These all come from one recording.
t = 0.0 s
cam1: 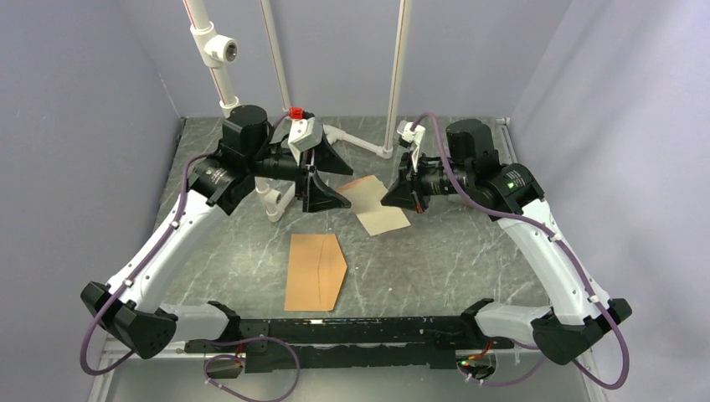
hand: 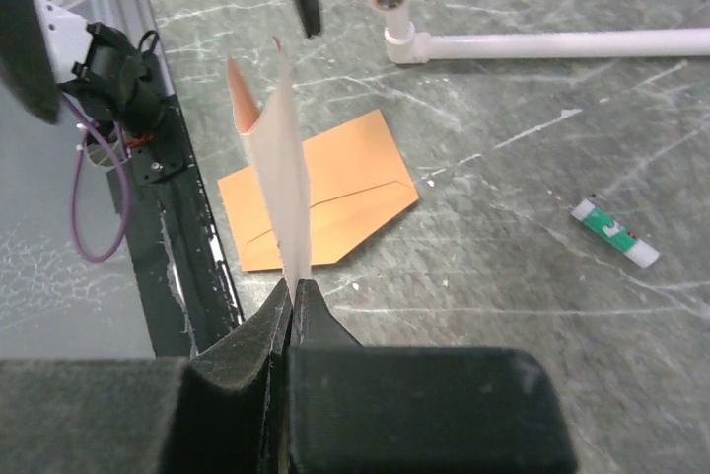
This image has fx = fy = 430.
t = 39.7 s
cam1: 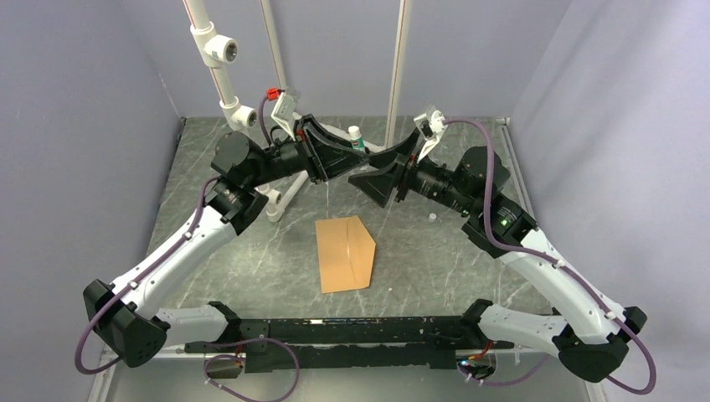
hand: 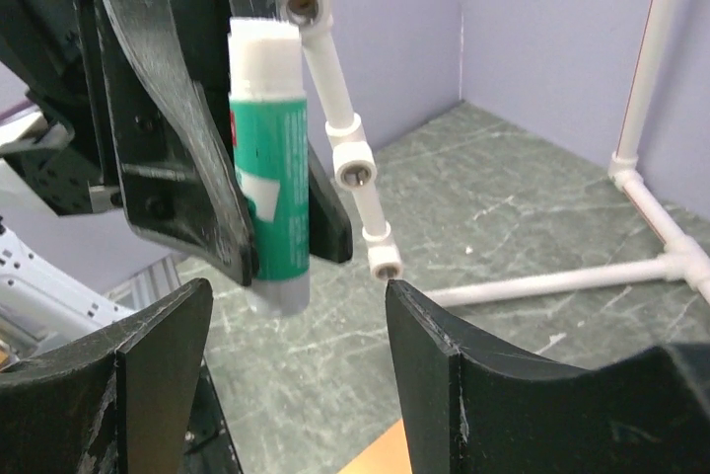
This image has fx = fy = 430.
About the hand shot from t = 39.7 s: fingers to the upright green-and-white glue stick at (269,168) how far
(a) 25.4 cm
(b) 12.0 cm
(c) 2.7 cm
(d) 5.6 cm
d
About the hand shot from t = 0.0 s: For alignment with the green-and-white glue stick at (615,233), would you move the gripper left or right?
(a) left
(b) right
b
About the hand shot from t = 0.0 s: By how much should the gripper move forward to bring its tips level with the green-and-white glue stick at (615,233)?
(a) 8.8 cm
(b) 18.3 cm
b
